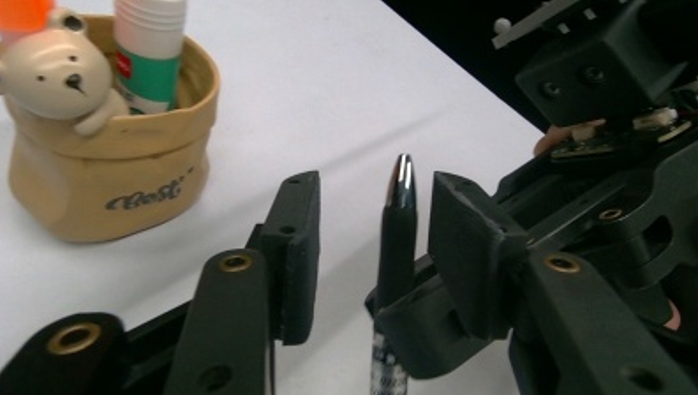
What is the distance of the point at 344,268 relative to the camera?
0.742ft

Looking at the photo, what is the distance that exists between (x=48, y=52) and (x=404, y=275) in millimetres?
123

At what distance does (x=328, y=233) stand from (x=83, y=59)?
0.154 meters

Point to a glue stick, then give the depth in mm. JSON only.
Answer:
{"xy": [147, 50], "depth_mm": 154}

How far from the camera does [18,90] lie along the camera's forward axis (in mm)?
111

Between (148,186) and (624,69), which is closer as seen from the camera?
(624,69)

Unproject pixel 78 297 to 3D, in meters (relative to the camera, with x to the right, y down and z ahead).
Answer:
(-0.118, 0.043, 0.165)

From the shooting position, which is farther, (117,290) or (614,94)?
(117,290)

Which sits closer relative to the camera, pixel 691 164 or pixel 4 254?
pixel 691 164

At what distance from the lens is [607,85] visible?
0.431ft

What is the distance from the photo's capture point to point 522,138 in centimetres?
41.9

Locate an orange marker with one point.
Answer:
(20, 7)

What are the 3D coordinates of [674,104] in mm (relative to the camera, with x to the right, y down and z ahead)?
(110, -31, 128)

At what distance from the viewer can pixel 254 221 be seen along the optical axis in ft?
0.733

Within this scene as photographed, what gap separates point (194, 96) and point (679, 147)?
0.626 ft

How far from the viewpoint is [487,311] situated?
0.252 feet

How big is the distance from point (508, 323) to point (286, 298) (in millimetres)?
45

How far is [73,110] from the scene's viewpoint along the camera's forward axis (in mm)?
118

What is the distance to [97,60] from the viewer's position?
12.0 centimetres
